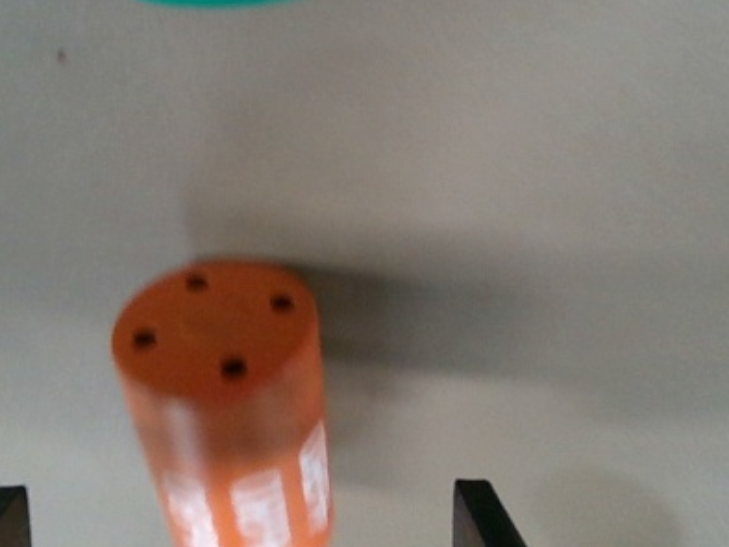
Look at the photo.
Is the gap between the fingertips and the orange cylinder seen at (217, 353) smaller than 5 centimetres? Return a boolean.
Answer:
True
